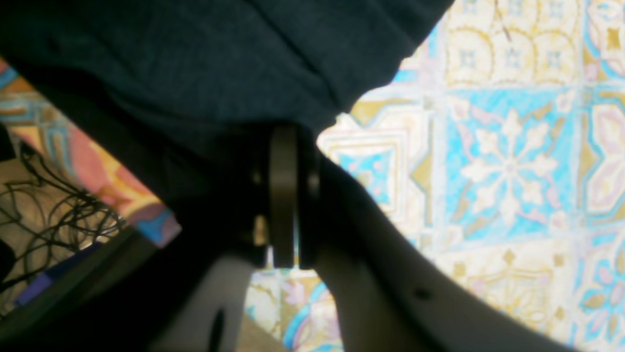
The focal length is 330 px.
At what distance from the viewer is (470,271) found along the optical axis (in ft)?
0.643

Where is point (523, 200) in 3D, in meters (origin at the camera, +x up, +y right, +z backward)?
(-0.014, 0.123, -0.202)

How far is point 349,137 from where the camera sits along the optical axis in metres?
0.169

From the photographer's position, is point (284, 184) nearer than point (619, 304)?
Yes

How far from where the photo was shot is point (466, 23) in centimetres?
18.3

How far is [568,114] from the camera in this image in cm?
20.7

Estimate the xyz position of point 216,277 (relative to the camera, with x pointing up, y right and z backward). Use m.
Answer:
(-0.020, -0.020, -0.065)

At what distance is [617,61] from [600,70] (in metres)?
0.015

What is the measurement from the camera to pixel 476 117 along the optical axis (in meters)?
0.189

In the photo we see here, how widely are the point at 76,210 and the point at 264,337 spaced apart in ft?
2.649

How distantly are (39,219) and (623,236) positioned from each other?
3.259 feet

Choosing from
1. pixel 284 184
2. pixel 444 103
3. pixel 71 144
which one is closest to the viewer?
pixel 284 184

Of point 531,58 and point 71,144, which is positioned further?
point 531,58

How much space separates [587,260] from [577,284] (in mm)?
17

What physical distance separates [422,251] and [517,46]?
127mm

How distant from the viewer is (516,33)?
0.629 feet

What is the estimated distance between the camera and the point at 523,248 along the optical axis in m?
0.205

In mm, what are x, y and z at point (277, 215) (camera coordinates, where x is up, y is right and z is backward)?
(-11, -10, -90)

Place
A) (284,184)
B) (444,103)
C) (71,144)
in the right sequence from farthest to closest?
(444,103) → (71,144) → (284,184)

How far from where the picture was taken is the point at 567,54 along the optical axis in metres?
0.203

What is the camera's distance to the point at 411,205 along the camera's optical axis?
18.2cm
